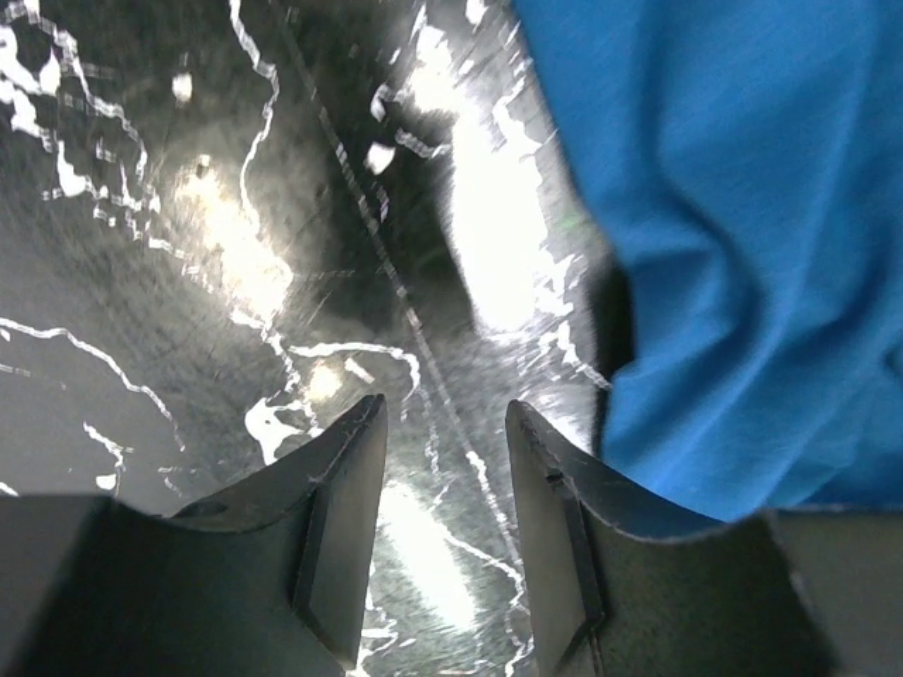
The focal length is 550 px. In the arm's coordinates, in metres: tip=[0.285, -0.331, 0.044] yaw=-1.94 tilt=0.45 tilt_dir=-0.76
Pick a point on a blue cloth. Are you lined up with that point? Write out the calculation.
Blue cloth: pixel (731, 127)
Spot straight below the gripper: (430, 364)
Offset right in the image ≈ 0.073 m
Offset up in the image ≈ 0.073 m
Image right, in the arm's axes = (cos(yaw), sin(yaw)) = (cos(-1.94), sin(-1.94)) = (-0.361, -0.933)
Image up, in the arm's axes = (-sin(yaw), cos(yaw)) = (0.933, -0.361)
Move = offset right * image right + offset up * image up = 0.073 * (-0.361, -0.933) + 0.073 * (0.933, -0.361) = (0.042, -0.094) m
New position = tip + move = (0.285, -0.331) + (0.042, -0.094) = (0.327, -0.425) m
Length of the move = sqrt(0.042^2 + (-0.094)^2) = 0.103 m
Lined up (within 0.02 m)? 0.103 >= 0.02, so no
